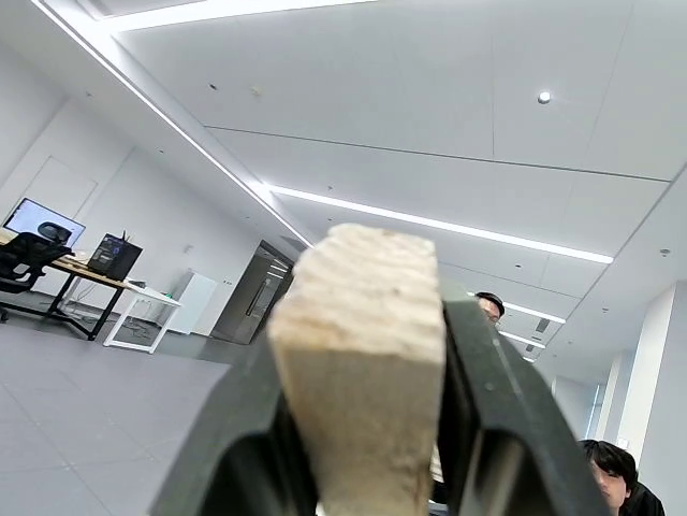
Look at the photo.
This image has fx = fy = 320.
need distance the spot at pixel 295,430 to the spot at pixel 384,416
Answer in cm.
~1.7cm

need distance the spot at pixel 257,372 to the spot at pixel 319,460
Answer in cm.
~2.1cm

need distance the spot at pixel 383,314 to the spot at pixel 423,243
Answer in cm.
~2.8cm

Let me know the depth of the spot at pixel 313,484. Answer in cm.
Close to 6.4cm.

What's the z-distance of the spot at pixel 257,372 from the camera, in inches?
It's 2.4in away.

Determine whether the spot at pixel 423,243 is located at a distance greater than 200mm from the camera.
no

